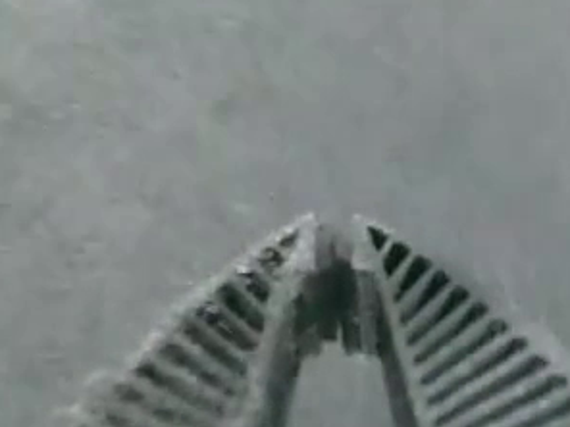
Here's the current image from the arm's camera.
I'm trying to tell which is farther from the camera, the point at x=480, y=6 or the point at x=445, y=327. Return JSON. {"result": "point at x=480, y=6"}
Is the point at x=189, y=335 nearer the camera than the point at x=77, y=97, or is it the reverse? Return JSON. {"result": "point at x=189, y=335"}
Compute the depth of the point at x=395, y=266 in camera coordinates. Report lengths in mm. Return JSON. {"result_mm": 121}
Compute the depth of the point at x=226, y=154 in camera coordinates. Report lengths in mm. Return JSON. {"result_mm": 242}
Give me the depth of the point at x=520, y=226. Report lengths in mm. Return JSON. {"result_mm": 256}
